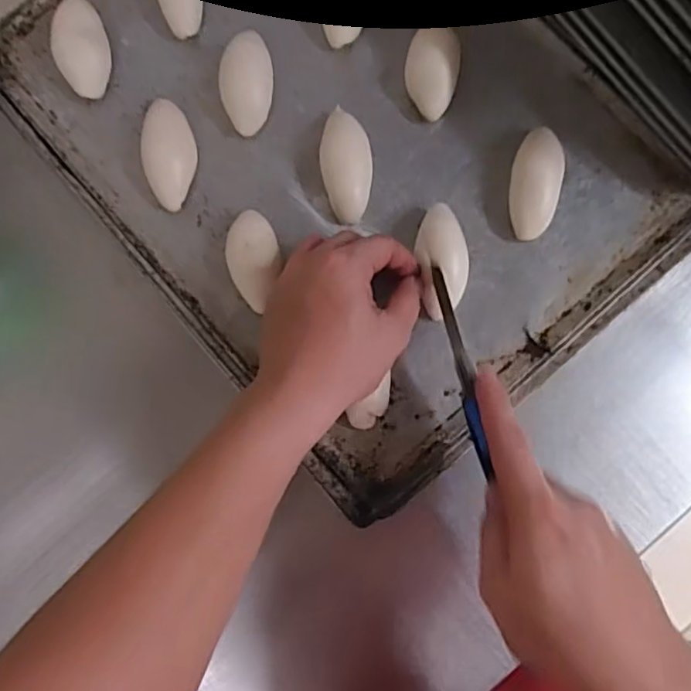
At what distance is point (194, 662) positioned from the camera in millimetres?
299

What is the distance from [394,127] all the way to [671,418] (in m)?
0.297

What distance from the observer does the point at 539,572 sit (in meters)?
0.298

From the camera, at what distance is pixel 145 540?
0.305m

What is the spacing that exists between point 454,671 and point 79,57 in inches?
20.64

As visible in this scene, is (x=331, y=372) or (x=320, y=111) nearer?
(x=331, y=372)

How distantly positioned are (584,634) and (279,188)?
0.344 meters

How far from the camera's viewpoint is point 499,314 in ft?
1.399

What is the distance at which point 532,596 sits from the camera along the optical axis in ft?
0.974

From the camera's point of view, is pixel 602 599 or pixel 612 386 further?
pixel 612 386

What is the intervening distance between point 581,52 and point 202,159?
289 mm

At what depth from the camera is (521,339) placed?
16.61 inches

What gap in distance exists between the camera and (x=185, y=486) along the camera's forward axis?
1.040 feet

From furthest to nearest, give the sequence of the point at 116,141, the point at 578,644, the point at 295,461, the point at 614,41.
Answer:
the point at 116,141
the point at 614,41
the point at 295,461
the point at 578,644

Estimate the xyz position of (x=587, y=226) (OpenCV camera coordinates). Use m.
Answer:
(0.174, -0.085, 0.434)

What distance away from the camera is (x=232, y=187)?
45.4 centimetres

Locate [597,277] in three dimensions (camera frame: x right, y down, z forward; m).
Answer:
(0.178, -0.048, 0.426)

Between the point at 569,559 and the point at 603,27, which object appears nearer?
the point at 569,559

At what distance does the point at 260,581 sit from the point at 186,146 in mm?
333

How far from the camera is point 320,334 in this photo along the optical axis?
34.2cm

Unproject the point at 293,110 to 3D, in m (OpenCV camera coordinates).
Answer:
(-0.040, -0.178, 0.459)

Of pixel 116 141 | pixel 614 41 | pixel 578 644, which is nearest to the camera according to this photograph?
pixel 578 644

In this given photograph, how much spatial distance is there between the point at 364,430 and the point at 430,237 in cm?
14.1
